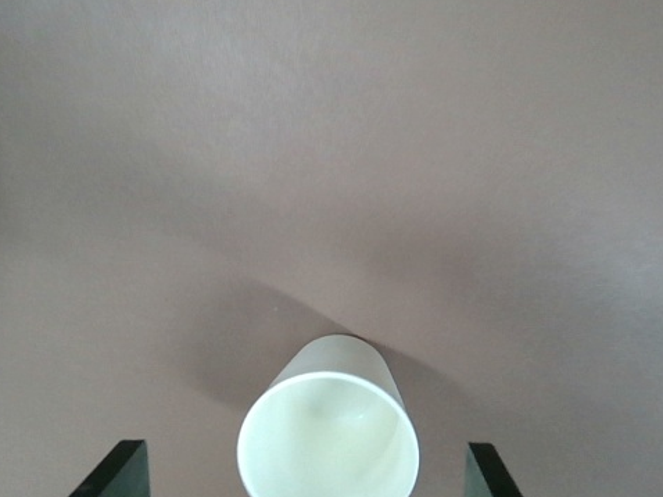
The lateral shift required before the jaws line up with the cup at (355, 487) is 1.7 cm to the right.
The range from the camera to the cup at (355, 487) is 24.7 cm.
